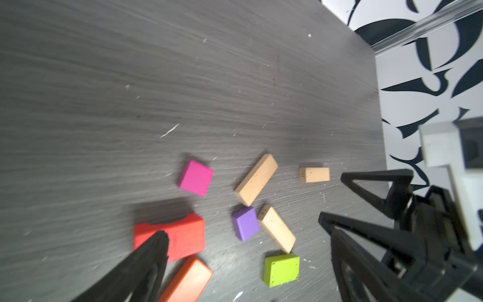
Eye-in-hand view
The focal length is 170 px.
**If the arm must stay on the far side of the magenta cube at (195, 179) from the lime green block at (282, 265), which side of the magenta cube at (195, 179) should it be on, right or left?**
left

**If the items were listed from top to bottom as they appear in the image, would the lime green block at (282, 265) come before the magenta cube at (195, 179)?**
no

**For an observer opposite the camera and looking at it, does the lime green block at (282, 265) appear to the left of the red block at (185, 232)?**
yes

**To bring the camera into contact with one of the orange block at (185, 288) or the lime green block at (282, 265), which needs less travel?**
the orange block

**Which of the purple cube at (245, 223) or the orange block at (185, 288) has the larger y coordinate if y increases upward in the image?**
the purple cube

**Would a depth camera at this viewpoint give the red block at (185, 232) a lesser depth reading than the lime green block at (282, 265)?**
yes

